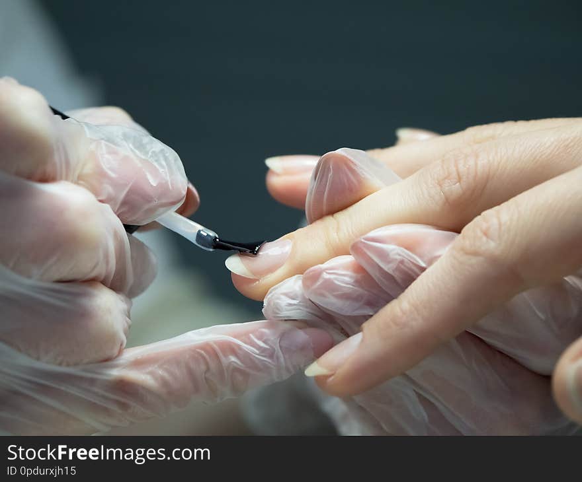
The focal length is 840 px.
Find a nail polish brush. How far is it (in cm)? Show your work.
Position in the image: (193, 228)
Edge pixels: (52, 111), (254, 253)
Span in pixels = √((254 − 52)² + (253 − 111)²) = 247 px
Actual span ≈ 6.0 cm
Distance from the camera = focal length × actual span / span in pixels = 840 × 6.0 / 247 = 20.4 cm
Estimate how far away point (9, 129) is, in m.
0.17
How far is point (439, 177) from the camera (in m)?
0.20
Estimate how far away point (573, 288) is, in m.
0.19
